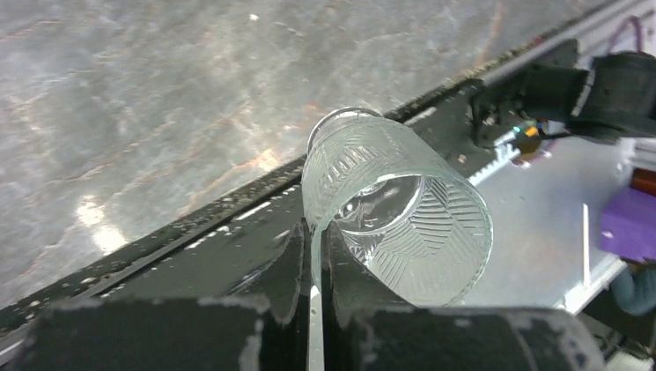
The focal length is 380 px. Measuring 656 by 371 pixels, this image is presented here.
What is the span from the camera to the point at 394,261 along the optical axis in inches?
6.40

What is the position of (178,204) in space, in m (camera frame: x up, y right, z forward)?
(-0.015, -0.121, 0.307)

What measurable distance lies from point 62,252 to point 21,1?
16.7 cm

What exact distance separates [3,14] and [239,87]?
0.485ft

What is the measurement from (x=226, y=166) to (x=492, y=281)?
0.457 metres

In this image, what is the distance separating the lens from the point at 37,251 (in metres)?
0.266

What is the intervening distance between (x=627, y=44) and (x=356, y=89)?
1.640ft

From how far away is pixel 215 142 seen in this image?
12.08 inches

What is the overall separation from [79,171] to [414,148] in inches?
9.41

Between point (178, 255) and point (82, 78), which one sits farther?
point (178, 255)

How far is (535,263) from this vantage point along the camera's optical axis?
63.6 centimetres

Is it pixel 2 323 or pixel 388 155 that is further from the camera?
pixel 2 323

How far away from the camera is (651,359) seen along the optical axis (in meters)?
3.216

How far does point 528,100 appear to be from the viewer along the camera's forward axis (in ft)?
1.496

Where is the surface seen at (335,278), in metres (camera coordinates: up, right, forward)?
(-0.022, 0.002, 0.090)

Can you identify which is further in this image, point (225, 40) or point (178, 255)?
point (178, 255)

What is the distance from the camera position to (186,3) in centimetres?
26.6

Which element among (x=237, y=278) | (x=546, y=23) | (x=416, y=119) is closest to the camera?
(x=237, y=278)

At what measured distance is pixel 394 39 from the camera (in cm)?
36.4

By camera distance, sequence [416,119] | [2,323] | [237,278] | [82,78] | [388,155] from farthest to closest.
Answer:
[416,119] → [237,278] → [2,323] → [82,78] → [388,155]

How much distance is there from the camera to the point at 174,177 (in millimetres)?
299

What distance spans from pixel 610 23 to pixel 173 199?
2.044ft

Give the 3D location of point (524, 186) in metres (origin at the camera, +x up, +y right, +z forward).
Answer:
(-0.001, 0.282, 0.548)
